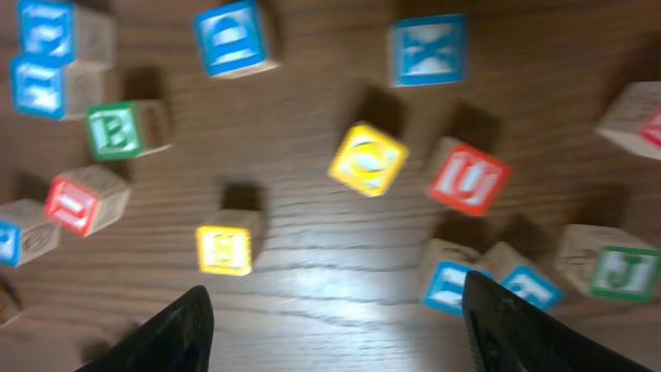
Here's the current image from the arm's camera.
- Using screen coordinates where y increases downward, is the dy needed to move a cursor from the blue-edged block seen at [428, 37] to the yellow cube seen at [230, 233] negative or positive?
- positive
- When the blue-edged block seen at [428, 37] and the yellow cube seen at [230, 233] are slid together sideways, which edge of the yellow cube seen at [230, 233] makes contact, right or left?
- right
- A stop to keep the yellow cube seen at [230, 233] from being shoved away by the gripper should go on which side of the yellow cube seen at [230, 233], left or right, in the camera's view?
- left
